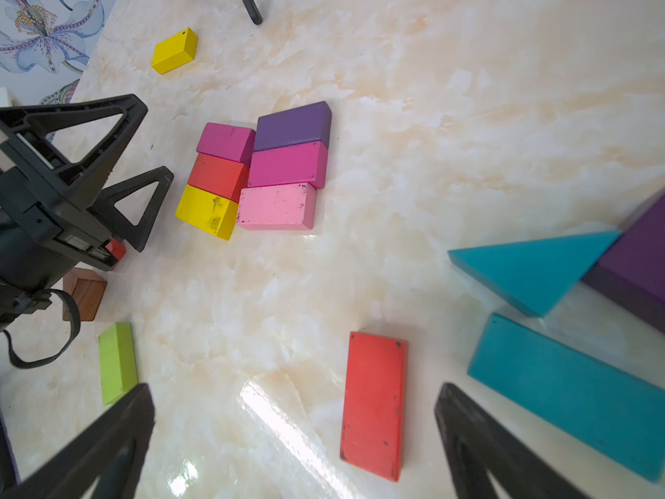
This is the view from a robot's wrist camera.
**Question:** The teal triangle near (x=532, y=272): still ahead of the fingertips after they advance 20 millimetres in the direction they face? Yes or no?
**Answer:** yes

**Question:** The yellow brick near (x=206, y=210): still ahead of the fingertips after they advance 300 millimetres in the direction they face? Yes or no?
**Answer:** no

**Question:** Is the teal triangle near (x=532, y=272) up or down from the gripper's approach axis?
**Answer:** up

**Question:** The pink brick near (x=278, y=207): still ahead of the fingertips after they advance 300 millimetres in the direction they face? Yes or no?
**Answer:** no

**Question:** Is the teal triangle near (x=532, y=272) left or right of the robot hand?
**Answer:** right

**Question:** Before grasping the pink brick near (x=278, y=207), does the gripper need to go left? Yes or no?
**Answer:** yes

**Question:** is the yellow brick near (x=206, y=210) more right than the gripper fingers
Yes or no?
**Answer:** no

